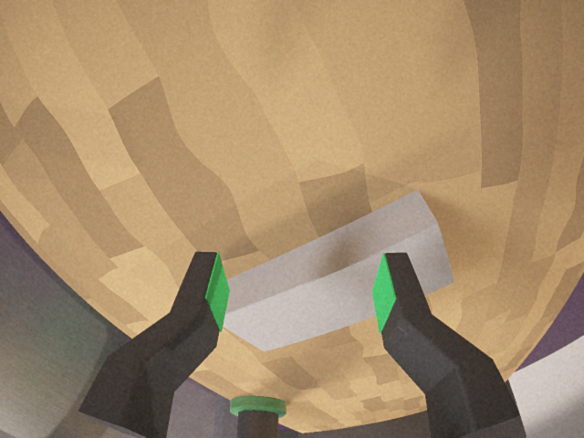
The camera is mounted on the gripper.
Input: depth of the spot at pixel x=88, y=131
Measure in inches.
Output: 4.9 in
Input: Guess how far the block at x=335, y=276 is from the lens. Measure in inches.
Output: 6.0 in
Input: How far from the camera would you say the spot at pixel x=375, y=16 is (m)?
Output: 0.098 m
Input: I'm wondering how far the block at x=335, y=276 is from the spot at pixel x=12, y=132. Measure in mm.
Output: 218 mm
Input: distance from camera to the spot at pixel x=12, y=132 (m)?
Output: 0.118 m
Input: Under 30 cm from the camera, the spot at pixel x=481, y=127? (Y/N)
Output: Y
